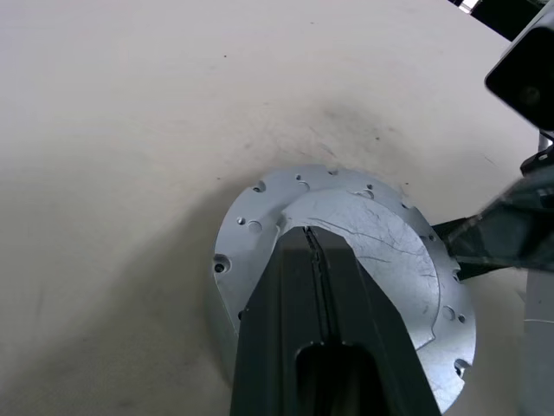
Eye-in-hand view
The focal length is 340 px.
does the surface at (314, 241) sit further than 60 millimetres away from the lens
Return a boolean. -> True
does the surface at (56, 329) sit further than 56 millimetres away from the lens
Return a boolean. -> True
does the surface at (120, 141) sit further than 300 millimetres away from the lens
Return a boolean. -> False
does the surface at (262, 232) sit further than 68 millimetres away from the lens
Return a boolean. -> True
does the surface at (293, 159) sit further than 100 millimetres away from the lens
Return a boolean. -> True
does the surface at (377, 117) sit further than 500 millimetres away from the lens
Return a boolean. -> False
